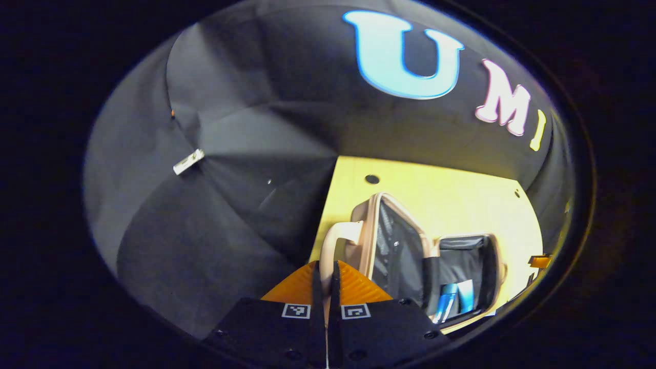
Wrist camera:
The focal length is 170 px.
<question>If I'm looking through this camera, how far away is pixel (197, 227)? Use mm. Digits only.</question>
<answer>313</answer>
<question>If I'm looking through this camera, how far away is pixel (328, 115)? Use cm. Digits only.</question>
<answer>46.8</answer>
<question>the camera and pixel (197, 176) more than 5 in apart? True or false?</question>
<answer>true</answer>
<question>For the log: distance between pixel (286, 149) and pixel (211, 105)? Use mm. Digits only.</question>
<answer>300</answer>
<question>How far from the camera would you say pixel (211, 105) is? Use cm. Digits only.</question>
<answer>29.8</answer>
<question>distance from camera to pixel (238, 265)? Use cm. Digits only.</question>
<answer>39.2</answer>
